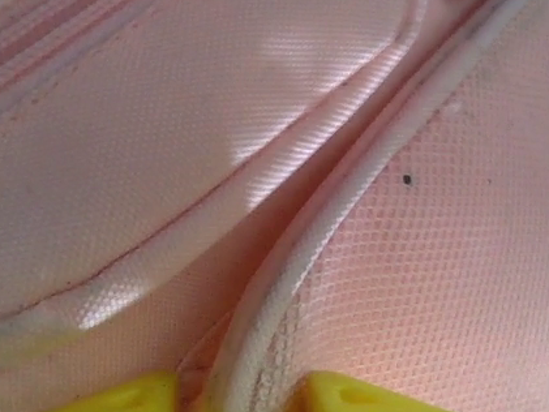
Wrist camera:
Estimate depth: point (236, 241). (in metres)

0.090 metres

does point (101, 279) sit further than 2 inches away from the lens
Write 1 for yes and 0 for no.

1

